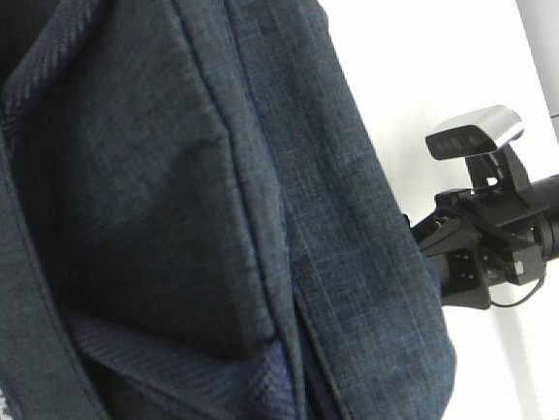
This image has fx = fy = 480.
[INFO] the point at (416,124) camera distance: 562 millimetres
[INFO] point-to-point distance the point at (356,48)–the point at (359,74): 30 millimetres
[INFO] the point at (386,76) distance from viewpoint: 547 millimetres
